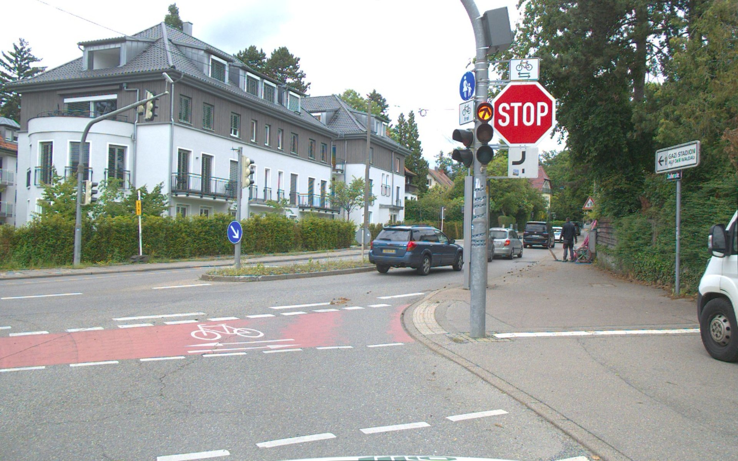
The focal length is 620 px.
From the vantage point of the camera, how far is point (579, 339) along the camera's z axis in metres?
8.69

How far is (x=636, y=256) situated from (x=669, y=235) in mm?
1915

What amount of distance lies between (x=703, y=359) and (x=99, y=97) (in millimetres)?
37324

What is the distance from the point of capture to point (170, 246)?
2840cm

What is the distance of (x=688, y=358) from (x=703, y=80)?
9.64 meters

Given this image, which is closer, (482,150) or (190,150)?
(482,150)

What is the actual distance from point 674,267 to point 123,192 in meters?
30.0

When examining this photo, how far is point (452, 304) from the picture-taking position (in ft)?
40.8

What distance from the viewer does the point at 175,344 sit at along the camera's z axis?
26.3ft

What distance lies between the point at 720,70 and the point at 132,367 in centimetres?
1394

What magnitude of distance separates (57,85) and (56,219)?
11.8 m

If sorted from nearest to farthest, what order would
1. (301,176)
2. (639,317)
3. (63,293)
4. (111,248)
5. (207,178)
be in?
(639,317) → (63,293) → (111,248) → (207,178) → (301,176)

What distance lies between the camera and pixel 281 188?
46.6 metres

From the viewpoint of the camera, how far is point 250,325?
31.3ft

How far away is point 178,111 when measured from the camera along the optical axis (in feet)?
117

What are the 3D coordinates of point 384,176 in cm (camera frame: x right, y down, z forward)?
(94, -497, 6434)

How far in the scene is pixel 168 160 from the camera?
115 feet

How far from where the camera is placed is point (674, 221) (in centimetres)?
1472

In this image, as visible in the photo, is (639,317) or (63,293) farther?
(63,293)

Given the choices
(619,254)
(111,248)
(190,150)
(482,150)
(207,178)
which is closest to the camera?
(482,150)

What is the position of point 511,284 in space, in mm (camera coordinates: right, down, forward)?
(3532, 1409, 16048)

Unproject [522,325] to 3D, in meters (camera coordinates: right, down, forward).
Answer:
(2.22, 1.42, 9.36)

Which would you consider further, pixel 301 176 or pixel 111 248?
pixel 301 176
